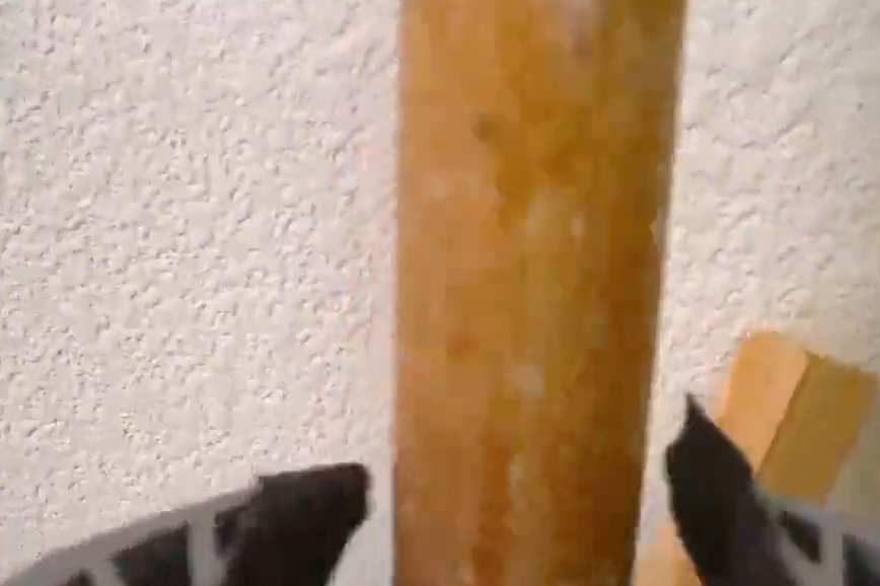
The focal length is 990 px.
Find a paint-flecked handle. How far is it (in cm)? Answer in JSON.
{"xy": [533, 73], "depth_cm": 7.7}
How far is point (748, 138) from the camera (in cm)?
17.5
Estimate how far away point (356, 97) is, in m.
0.182
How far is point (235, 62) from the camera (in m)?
0.182
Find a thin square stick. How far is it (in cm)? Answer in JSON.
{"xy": [791, 412], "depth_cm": 17.4}
